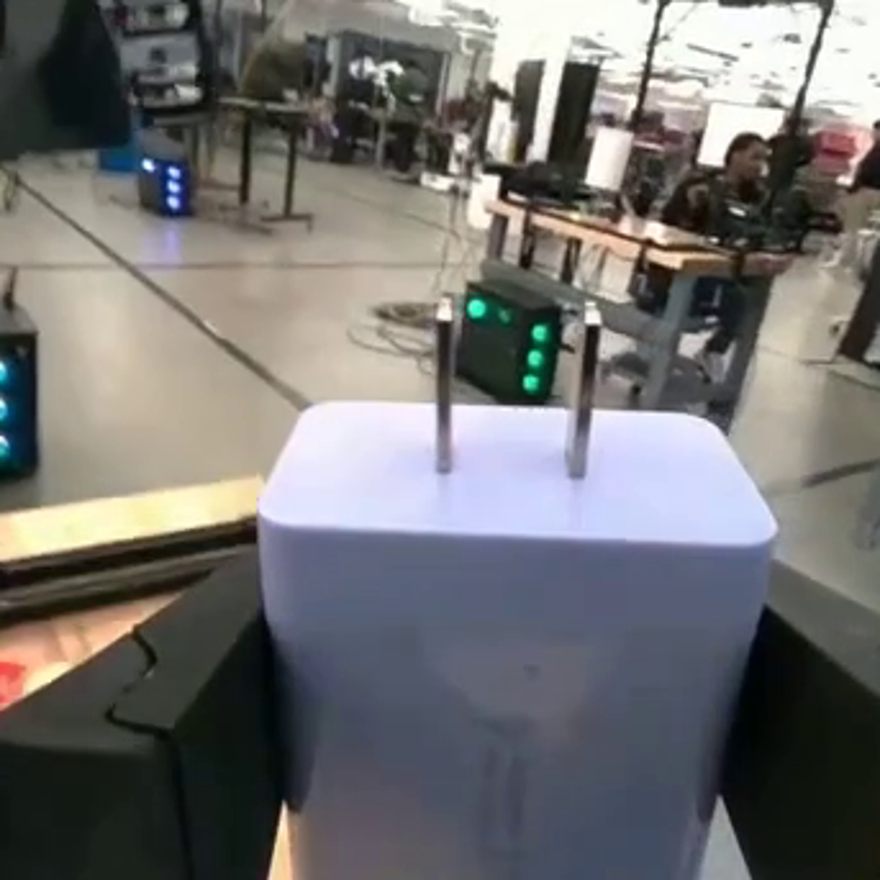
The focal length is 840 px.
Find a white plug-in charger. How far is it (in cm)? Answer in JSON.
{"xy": [493, 634], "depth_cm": 7.6}
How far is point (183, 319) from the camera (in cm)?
422.2
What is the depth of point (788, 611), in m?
0.078
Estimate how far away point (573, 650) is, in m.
0.076
